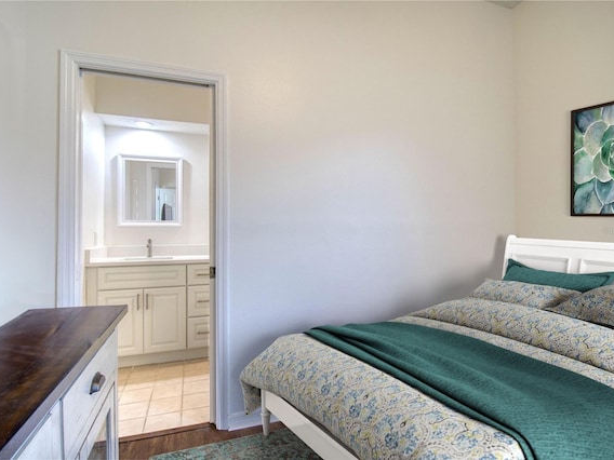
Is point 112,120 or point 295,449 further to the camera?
point 112,120

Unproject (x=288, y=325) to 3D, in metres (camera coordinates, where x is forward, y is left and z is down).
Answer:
(2.55, 0.13, 0.64)

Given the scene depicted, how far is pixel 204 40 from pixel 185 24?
0.14 metres

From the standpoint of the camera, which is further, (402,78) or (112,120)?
(112,120)

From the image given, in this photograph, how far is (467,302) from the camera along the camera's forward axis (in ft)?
7.47

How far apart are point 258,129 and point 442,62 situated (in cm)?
168

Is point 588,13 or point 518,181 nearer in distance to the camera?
point 588,13

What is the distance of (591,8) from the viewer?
2790 mm

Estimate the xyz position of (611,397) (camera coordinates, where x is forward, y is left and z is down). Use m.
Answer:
(1.30, -1.01, 0.56)

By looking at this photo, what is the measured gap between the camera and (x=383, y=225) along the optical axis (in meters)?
2.87

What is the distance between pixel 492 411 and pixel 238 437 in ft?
5.40

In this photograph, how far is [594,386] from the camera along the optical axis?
137 cm

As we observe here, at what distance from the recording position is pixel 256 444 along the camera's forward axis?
7.18 ft

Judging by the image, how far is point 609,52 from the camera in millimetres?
2712

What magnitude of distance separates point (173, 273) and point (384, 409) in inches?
109

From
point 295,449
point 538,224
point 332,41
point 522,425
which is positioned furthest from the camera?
point 538,224

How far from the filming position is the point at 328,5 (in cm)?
268

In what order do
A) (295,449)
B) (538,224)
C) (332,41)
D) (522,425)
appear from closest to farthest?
1. (522,425)
2. (295,449)
3. (332,41)
4. (538,224)

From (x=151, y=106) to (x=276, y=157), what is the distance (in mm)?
1896

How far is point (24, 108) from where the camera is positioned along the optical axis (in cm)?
192

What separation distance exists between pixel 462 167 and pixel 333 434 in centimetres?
245

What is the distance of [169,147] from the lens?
4188mm

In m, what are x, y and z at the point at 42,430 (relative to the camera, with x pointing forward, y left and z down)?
(0.74, 0.52, 0.39)
